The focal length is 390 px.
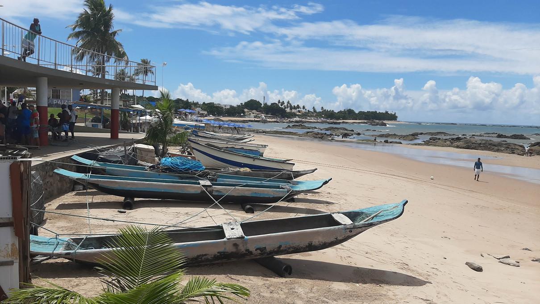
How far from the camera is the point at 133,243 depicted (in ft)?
13.2

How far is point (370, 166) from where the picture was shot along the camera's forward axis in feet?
83.7

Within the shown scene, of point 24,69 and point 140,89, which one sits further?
point 140,89

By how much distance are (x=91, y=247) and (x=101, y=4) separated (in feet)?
122

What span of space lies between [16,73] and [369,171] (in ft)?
56.6

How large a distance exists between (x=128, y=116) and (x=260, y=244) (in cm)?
2759

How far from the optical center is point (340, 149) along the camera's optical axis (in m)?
38.6

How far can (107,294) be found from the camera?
3.24 metres

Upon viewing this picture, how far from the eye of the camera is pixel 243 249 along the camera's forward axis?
20.9 feet

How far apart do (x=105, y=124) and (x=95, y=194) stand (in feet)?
51.4

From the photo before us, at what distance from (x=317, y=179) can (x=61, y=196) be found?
10149mm

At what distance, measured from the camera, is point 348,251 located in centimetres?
802

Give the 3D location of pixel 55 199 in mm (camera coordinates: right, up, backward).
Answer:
(-5821, -1278, -10711)

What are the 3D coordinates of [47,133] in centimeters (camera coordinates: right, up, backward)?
(-808, 67, -1434)

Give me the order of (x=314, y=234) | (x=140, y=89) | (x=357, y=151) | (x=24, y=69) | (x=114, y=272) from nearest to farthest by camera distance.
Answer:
1. (x=114, y=272)
2. (x=314, y=234)
3. (x=24, y=69)
4. (x=140, y=89)
5. (x=357, y=151)

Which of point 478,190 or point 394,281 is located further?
point 478,190

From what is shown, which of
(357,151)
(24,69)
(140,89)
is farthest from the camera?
(357,151)

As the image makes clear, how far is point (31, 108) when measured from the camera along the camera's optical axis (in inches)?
559

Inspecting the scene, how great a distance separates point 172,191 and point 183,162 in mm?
1828

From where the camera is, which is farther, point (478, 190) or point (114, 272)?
point (478, 190)

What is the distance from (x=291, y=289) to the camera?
5.97 meters

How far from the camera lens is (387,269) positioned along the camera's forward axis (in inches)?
285

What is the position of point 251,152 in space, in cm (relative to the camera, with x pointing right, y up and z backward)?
(-100, -1, -2178)
